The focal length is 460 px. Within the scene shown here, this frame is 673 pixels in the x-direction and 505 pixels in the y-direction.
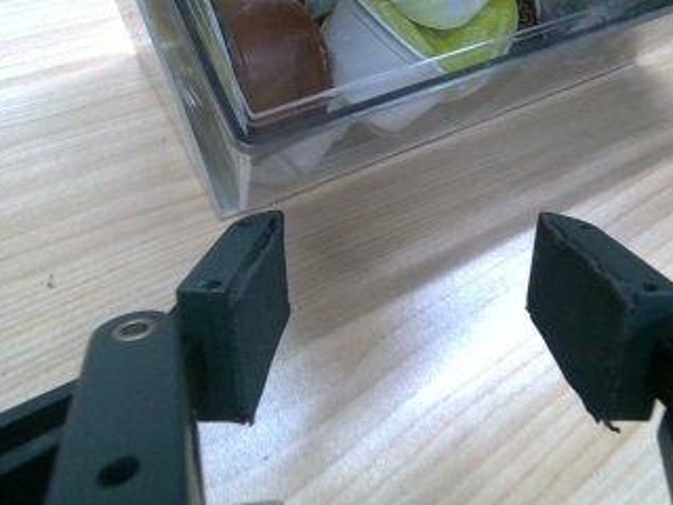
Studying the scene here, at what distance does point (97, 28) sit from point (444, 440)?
0.27 metres

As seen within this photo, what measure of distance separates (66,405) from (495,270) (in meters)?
0.15

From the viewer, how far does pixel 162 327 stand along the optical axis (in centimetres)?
7.7

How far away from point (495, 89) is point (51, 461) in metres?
0.19

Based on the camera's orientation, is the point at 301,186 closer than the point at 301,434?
No

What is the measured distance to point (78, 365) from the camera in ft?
0.53

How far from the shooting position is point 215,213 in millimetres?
196

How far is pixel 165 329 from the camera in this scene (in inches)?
3.00

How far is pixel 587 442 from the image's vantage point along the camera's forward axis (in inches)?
5.72

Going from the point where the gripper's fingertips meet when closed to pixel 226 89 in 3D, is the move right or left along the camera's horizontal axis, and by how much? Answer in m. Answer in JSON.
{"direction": "left", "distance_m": 0.042}

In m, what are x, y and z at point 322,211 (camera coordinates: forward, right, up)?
(0.197, -0.005, 0.017)

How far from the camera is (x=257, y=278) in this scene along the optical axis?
0.296 ft

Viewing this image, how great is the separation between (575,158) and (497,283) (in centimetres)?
8.7

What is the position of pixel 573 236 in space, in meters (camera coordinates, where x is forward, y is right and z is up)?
(0.091, 0.050, 0.003)

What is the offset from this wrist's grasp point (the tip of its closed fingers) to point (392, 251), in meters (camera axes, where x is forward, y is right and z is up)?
(0.079, 0.008, -0.004)

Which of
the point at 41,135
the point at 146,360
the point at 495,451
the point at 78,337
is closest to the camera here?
the point at 146,360

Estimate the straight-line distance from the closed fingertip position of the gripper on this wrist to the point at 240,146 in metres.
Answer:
0.04

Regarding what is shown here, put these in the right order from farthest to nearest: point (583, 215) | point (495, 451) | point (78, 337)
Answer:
point (583, 215) > point (78, 337) > point (495, 451)

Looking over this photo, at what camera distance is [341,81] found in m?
0.13

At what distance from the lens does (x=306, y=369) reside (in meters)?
0.16

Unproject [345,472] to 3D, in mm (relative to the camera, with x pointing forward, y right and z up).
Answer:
(143, 3, -69)

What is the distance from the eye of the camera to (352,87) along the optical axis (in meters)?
0.12

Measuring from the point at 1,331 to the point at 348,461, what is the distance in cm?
12.8

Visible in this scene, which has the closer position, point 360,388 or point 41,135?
point 360,388

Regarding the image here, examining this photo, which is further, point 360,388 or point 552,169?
point 552,169

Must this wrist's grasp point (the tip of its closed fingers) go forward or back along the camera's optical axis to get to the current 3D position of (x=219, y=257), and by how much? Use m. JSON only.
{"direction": "back", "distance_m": 0.017}

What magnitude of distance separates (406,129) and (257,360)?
130 millimetres
